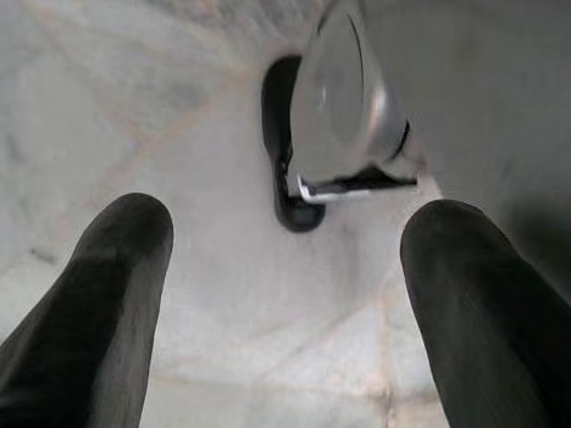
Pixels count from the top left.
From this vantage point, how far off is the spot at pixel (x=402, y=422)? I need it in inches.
Somewhere near 25.4 inches.
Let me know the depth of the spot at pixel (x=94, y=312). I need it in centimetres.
Looks like 6.2 centimetres.
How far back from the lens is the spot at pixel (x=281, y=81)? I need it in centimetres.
Close to 54.0 centimetres.
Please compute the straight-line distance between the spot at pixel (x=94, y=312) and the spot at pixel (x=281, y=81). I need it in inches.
approx 19.8 inches
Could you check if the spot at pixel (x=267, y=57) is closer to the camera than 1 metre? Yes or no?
yes
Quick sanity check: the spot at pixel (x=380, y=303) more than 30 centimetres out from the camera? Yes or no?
yes
